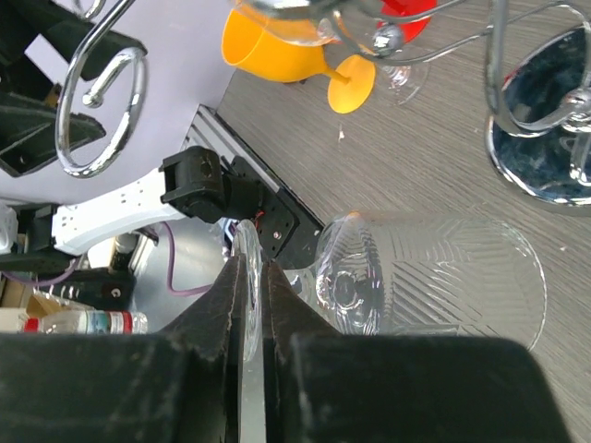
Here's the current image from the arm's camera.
Of the surface at (158, 371) and the surface at (271, 45), nearest the camera position is the surface at (158, 371).
Between the surface at (83, 157) and the surface at (90, 281), the one closer to the camera is the surface at (83, 157).
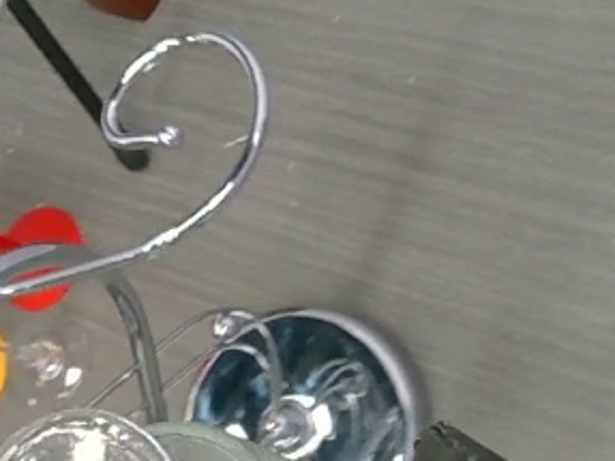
Between the surface at (163, 335) and the surface at (301, 442), the one closer to the camera is the surface at (301, 442).
